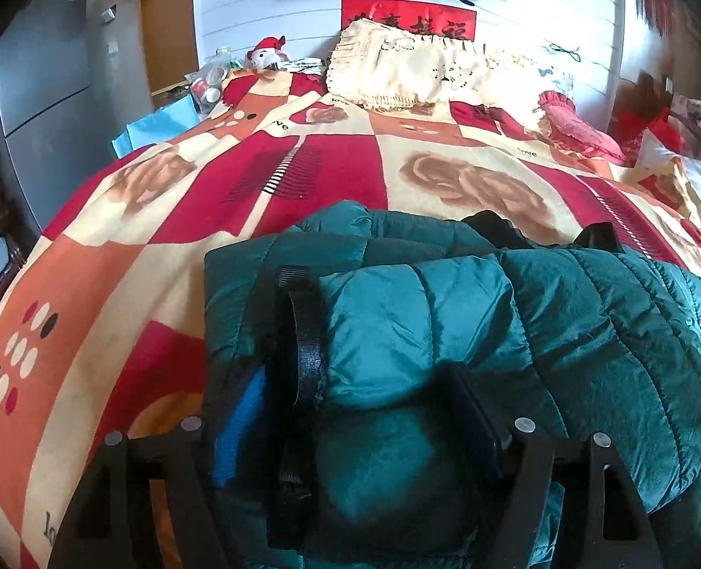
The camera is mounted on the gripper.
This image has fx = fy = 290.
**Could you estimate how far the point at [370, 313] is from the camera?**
9.7 cm from the camera.

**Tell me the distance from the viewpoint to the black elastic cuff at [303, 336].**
8.9 cm from the camera.

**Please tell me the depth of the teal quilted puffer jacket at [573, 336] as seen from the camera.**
Its depth is about 9.4 cm.

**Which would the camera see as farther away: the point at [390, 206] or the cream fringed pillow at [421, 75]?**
I think the cream fringed pillow at [421, 75].

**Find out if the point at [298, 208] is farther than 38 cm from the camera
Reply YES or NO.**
NO

